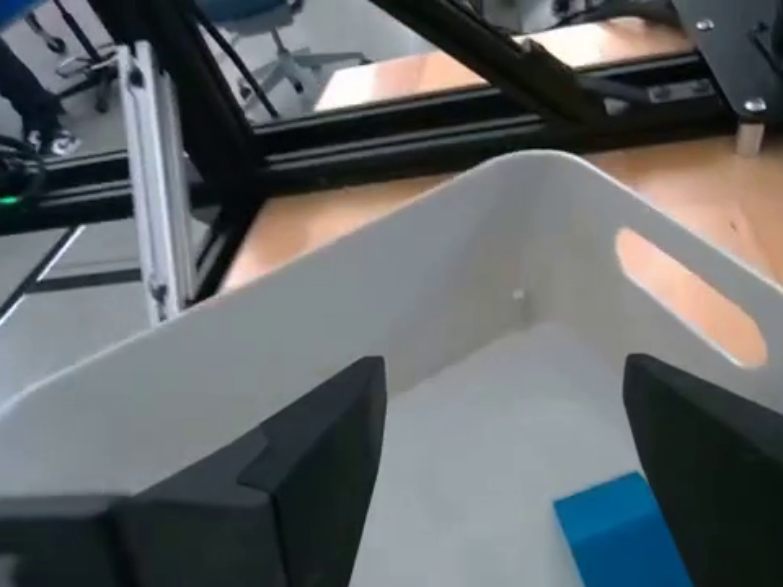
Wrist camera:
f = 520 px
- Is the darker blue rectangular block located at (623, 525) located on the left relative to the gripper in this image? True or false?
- false
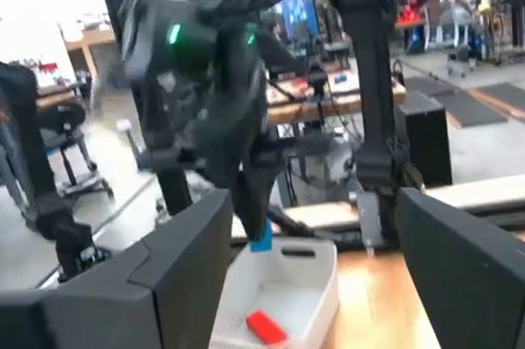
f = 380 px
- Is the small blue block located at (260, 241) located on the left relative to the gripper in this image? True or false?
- true
